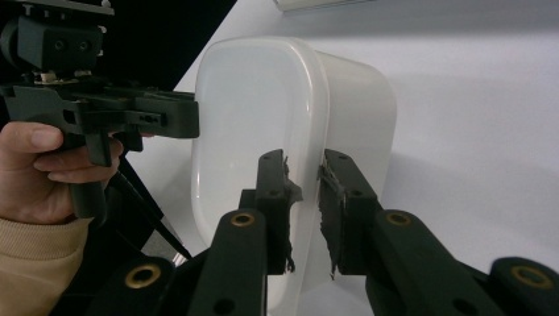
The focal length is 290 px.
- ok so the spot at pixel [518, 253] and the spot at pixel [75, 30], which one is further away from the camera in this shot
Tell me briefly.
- The spot at pixel [75, 30], by depth.
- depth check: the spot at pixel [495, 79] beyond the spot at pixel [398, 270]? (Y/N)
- Y
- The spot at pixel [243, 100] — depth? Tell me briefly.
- Depth: 15.7 cm.
